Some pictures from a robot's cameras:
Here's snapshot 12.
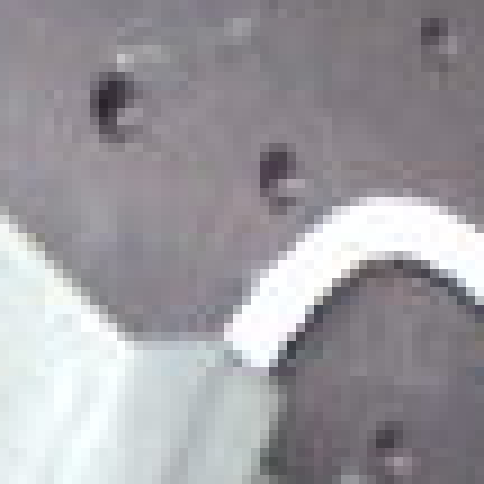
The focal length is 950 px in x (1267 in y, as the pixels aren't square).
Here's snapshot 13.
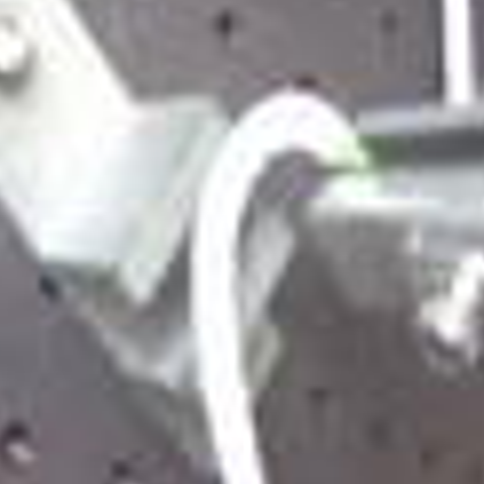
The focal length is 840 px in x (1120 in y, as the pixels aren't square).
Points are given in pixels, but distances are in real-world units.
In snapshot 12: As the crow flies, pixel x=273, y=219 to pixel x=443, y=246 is 2.6 cm.
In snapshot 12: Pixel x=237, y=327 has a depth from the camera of 11.7 cm.
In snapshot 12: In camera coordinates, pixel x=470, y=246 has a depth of 13.4 cm.
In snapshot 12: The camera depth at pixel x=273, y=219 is 12.4 cm.
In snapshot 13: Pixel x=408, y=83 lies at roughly 21.1 cm from the camera.
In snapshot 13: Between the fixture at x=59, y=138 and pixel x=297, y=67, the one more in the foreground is the fixture at x=59, y=138.
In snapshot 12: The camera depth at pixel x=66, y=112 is 11.0 cm.
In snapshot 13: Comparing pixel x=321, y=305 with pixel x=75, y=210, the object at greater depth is pixel x=321, y=305.
